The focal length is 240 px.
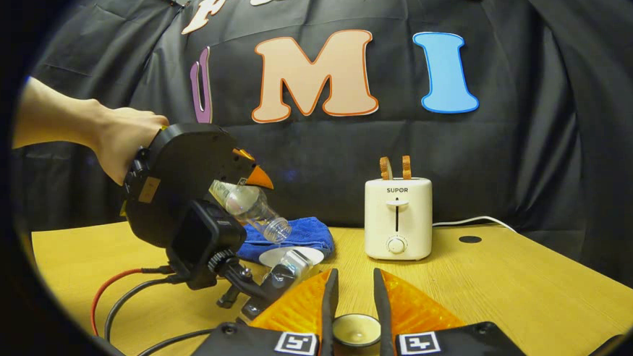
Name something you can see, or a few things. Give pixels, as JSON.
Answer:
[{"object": "teacup lid", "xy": [357, 330]}]

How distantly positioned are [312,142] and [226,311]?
1.771ft

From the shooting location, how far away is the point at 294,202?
0.738 meters

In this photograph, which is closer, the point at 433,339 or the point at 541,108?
the point at 433,339

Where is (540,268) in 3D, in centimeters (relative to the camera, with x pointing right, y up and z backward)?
(36.4, -18.6, -22.2)

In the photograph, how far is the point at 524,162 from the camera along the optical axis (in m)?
0.460

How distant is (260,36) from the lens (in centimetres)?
69.0

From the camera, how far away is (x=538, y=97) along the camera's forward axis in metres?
0.408

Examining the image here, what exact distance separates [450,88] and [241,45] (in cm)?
75.4

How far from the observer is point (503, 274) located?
253 mm

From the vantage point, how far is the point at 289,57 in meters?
0.646

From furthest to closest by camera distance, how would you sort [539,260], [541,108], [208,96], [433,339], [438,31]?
[208,96], [438,31], [541,108], [539,260], [433,339]

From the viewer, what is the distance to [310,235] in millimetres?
477

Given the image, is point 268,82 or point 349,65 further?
point 268,82

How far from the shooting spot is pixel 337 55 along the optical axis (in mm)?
610

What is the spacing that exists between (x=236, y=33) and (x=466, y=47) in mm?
845

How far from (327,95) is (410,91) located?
24.0 cm

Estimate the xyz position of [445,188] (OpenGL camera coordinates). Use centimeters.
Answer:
(35.4, -3.6, -56.3)
